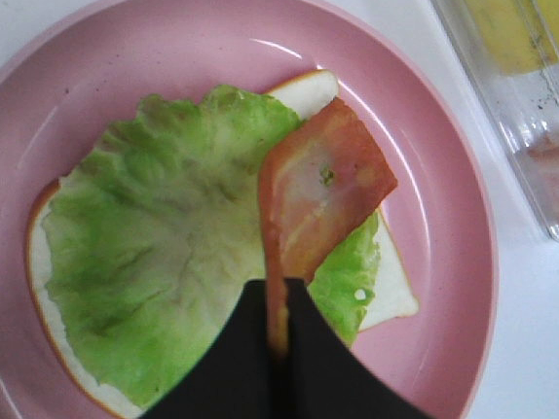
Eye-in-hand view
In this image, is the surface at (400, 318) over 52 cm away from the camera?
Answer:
no
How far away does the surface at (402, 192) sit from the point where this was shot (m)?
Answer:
around 0.22 m
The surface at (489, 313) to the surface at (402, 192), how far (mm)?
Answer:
around 62 mm
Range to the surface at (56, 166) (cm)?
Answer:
around 17 cm
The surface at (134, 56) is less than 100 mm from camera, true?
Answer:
no
